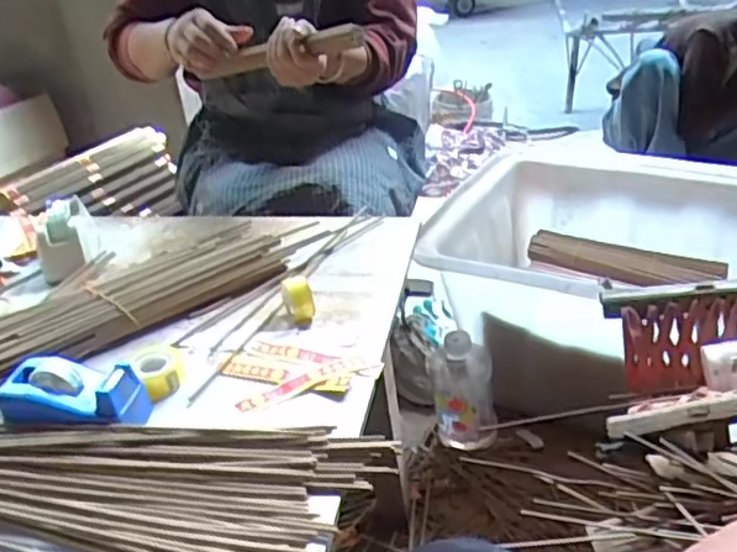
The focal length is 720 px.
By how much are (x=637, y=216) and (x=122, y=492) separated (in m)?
0.981

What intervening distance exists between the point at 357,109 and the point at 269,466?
0.730 meters

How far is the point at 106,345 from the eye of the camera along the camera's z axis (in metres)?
0.665

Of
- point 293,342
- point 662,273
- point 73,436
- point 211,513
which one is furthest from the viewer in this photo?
point 662,273

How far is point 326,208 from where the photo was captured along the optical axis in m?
0.902

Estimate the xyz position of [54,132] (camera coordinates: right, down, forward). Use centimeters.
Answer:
(-91.0, -41.6, 210.7)

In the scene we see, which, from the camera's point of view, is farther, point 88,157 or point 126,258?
point 88,157

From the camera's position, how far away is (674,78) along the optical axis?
5.165ft

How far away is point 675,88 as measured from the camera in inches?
63.28

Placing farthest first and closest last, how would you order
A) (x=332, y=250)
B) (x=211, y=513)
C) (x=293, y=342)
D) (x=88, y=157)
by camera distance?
1. (x=88, y=157)
2. (x=332, y=250)
3. (x=293, y=342)
4. (x=211, y=513)

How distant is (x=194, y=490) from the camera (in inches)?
19.29

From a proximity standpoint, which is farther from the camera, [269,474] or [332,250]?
[332,250]

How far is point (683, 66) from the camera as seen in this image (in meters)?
1.492

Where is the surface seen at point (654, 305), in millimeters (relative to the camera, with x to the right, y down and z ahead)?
(311, 32, 773)

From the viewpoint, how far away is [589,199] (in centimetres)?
120.5

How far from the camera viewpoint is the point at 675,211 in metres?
1.170

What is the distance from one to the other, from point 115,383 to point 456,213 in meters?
0.778

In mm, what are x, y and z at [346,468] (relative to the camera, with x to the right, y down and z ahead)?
(-15, 134, 499)

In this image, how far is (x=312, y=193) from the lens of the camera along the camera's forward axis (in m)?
0.919

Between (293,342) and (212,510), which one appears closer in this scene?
(212,510)

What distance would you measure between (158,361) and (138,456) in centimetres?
11.7

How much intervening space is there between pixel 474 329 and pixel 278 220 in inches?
13.98

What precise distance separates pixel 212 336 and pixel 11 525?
0.763 ft
